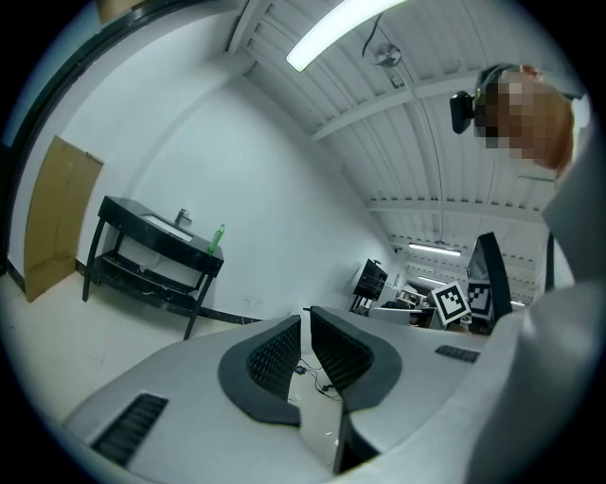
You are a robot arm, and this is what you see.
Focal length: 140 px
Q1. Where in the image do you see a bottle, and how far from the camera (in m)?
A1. x=216, y=238, 1.01m

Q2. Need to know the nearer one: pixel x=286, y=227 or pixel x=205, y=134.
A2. pixel x=205, y=134

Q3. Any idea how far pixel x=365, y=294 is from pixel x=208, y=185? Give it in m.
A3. 2.95

